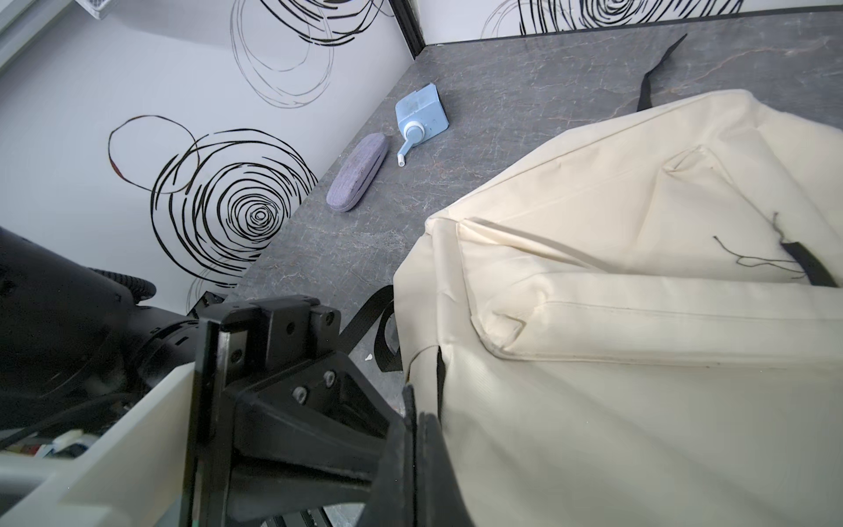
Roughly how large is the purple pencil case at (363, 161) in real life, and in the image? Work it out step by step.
Actual span ≈ 15.9 cm
Edges: (334, 210), (380, 133)
Span in the image = √((380 − 334)² + (210 − 133)²) = 90 px
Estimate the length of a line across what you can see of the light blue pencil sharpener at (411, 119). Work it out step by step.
Actual span ≈ 8.0 cm
Edges: (397, 102), (428, 139)
Span in the image = √((428 − 397)² + (139 − 102)²) = 48 px
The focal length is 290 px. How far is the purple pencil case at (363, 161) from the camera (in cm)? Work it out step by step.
Distance from the camera = focal length × actual span ÷ span in the image = 290 × 15.9 ÷ 90 = 51.2 cm
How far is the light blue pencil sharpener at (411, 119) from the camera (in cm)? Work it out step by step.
Distance from the camera = focal length × actual span ÷ span in the image = 290 × 8.0 ÷ 48 = 48.3 cm
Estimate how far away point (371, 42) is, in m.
0.67
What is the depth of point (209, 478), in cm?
11.4
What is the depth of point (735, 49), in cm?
33.6
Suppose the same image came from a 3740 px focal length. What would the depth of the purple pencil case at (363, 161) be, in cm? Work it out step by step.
Distance from the camera = focal length × actual span ÷ span in the image = 3740 × 15.9 ÷ 90 = 660.7 cm
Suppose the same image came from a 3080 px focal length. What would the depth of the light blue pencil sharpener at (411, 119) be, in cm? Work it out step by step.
Distance from the camera = focal length × actual span ÷ span in the image = 3080 × 8.0 ÷ 48 = 513.3 cm
